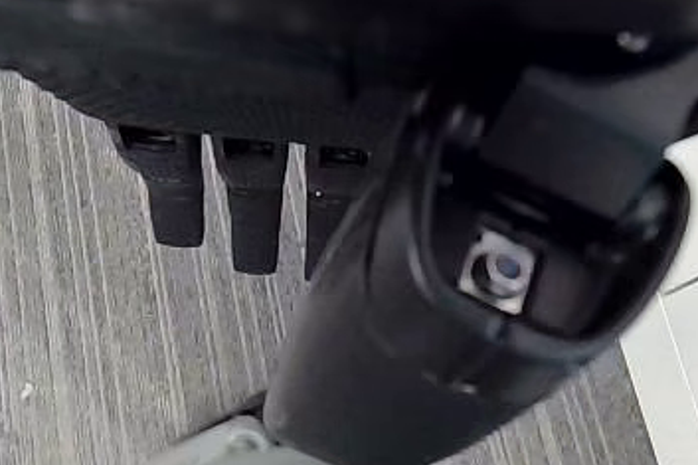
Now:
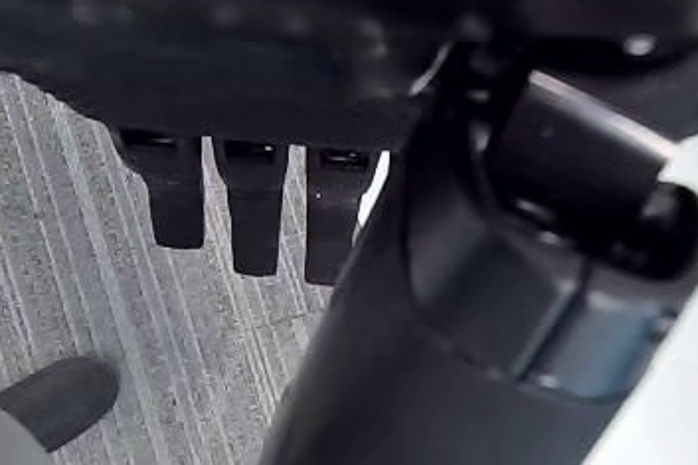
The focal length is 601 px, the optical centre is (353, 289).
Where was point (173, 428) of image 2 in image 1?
hidden
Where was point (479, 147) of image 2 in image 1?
on the gripper
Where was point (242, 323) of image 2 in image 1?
hidden
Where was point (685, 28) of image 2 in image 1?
on the gripper
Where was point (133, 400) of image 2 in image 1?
hidden
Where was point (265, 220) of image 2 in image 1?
on the gripper
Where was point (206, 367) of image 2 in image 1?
hidden
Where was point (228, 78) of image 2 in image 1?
on the gripper
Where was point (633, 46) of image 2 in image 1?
on the gripper
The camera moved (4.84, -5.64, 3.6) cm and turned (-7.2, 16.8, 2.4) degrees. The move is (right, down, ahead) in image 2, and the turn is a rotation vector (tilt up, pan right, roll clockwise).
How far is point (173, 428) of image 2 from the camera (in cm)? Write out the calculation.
In image 1: hidden, so can't triangulate
Estimated depth ≈ 58.5 cm
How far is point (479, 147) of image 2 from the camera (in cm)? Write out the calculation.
In image 1: it moves with the camera, so can't triangulate
Estimated depth ≈ 5.3 cm
